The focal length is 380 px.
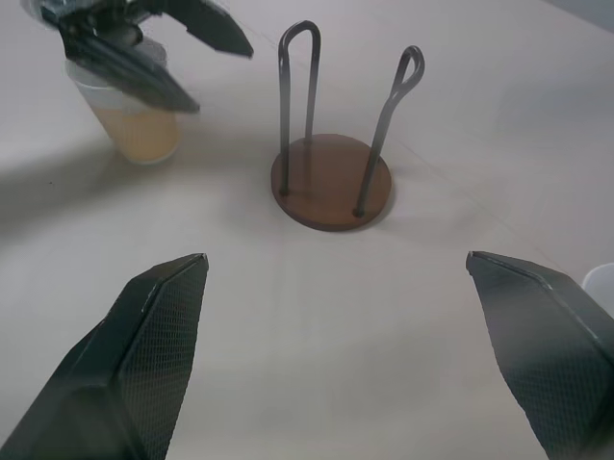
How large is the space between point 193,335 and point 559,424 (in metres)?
0.076

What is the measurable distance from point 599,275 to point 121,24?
0.999 ft

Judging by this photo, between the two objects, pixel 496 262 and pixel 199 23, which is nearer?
pixel 496 262

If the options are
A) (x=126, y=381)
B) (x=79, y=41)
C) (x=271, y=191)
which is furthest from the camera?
(x=271, y=191)

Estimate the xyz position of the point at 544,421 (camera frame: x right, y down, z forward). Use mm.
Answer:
(45, 36, 71)

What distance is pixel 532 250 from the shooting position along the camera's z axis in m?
0.312

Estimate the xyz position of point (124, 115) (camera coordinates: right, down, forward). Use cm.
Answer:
(-13.8, -8.6, 28.4)

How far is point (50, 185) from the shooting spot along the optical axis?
0.318m

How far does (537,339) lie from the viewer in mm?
74

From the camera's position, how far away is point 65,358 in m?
0.060

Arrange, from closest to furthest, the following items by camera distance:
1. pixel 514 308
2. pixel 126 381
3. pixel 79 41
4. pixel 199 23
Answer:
pixel 126 381 < pixel 514 308 < pixel 79 41 < pixel 199 23

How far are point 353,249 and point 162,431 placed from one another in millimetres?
240

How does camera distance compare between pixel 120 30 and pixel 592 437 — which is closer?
pixel 592 437

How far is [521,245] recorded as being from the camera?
314 mm

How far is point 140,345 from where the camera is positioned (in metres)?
0.063

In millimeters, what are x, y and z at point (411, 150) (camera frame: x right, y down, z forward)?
(100, -76, 366)

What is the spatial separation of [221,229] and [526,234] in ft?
0.832

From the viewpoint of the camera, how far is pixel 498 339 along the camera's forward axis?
8.7 cm

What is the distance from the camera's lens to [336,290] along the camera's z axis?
27.9 centimetres

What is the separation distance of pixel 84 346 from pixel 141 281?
17mm

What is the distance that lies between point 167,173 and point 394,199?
19.8cm

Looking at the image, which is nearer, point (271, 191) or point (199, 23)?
point (199, 23)

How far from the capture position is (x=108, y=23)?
21.6 centimetres
